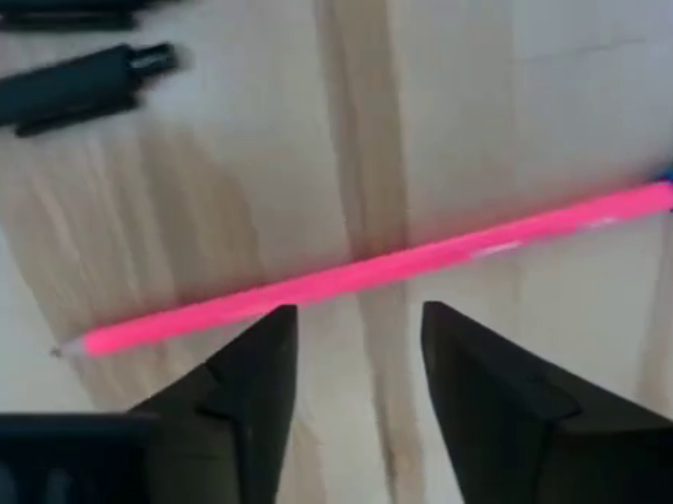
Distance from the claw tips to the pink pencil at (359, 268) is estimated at 0.019 meters.
